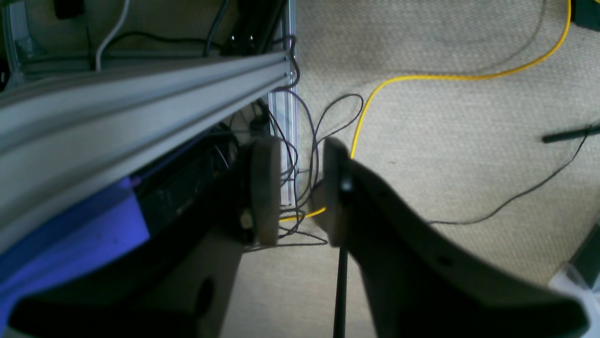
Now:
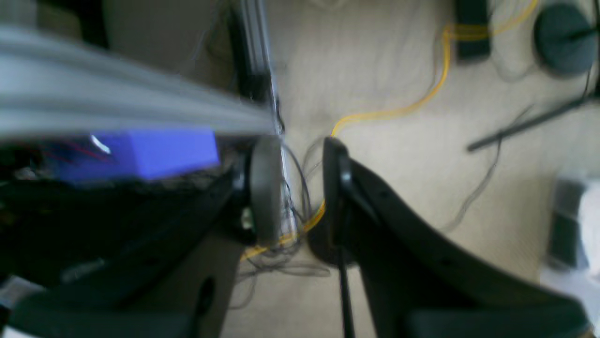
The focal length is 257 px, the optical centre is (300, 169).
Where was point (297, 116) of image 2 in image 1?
[322, 59]
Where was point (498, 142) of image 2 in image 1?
[582, 139]
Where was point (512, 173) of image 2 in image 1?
[581, 178]
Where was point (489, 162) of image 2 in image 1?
[561, 160]
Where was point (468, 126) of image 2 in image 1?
[555, 111]
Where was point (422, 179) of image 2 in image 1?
[465, 165]
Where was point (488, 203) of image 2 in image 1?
[535, 205]
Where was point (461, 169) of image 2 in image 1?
[520, 162]
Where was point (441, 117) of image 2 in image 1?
[523, 92]
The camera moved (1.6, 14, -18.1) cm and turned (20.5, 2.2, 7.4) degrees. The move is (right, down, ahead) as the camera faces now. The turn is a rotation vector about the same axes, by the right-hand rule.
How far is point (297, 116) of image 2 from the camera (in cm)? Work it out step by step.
Match in image 1: (322, 59)
Lens distortion: small
Without the rotation = (322, 59) rotated by (-20.5, -2.2, -7.4) degrees = (303, 156)
Disparity in y = 156 - 116 = 40 px
Pixels from centre = 156 - 169 = -13 px
Depth = (focal length * move down - pixels from centre * move ahead) / disparity = (257 * 14 - (-13) * (-18.1)) / 40 = (3598 - 235.3) / 40 = 3362.7 / 40 = 84.1 cm
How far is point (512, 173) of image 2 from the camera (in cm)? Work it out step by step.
Match in image 1: (581, 178)
Lens distortion: too large to triangulate
Estimated depth ~ 78.5 cm
